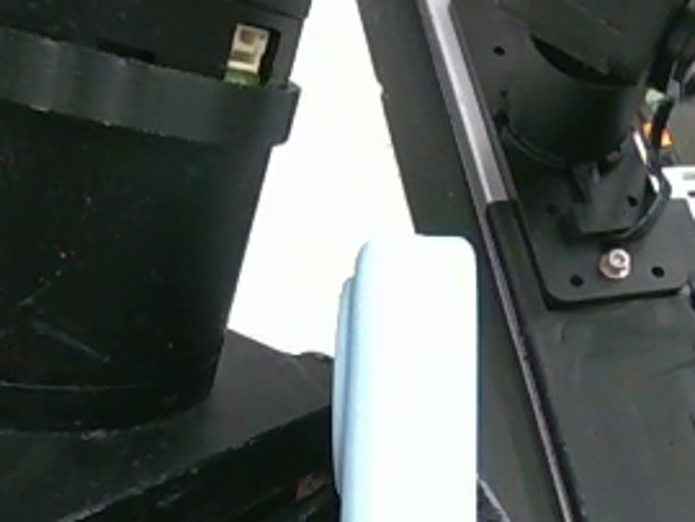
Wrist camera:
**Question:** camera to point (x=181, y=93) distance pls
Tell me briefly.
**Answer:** 104 millimeters.

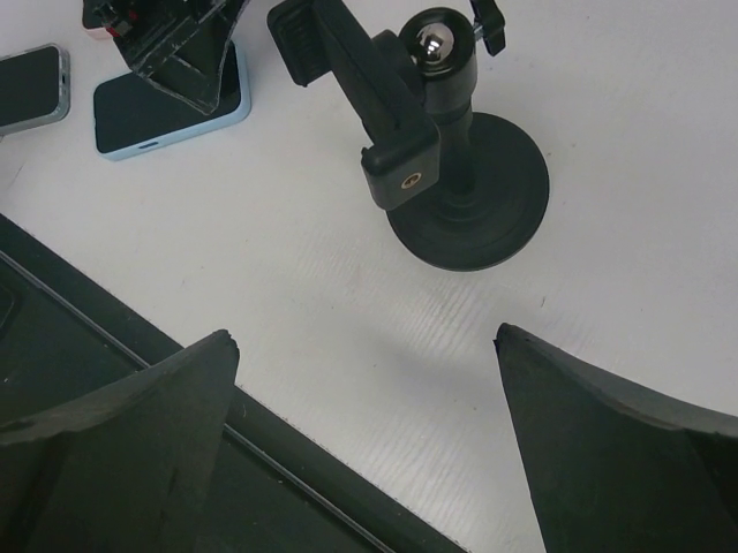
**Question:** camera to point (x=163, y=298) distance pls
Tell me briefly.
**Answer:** 374 millimeters.

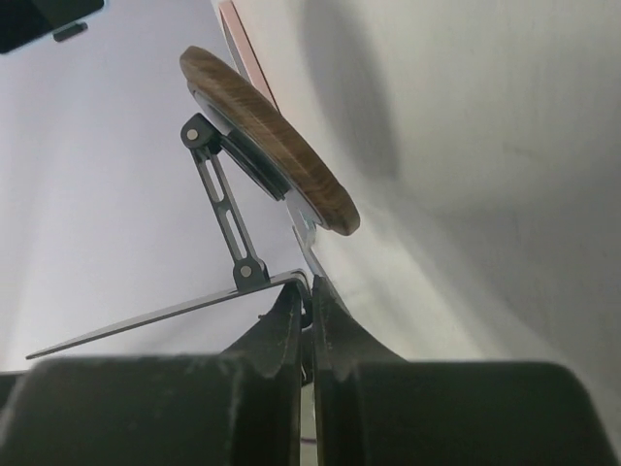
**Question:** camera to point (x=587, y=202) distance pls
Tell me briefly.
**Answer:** 62 millimeters.

